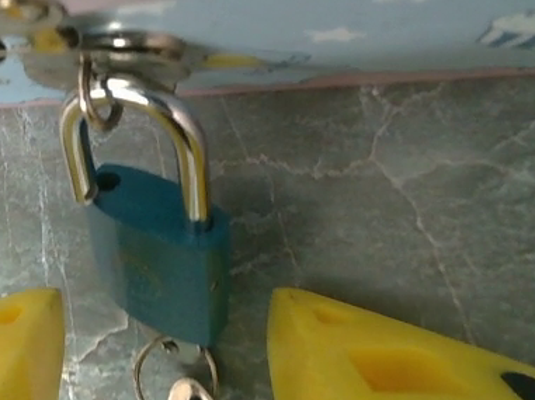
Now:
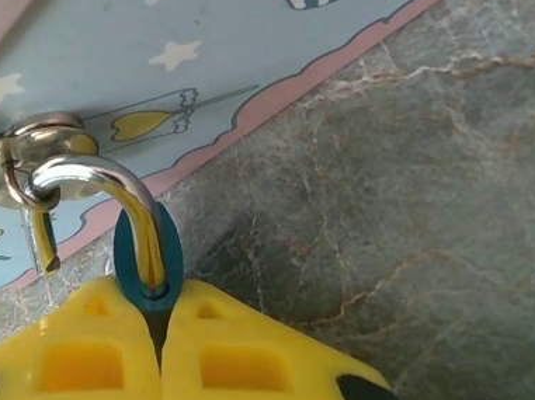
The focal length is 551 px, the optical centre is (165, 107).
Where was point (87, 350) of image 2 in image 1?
moved
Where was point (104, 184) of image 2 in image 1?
moved
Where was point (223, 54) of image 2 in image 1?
moved
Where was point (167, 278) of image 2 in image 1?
on the gripper
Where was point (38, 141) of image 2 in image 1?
moved
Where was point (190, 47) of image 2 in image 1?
moved
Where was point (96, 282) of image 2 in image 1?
moved
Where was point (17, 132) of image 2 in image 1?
moved
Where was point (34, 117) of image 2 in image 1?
moved
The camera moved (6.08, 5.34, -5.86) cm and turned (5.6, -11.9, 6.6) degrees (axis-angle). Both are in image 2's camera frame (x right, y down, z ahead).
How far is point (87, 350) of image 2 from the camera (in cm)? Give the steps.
Match in image 1: it moved, so can't triangulate
Depth ~ 7.1 cm
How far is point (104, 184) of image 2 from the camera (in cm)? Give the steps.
Match in image 1: it moved, so can't triangulate
Depth ~ 8.1 cm
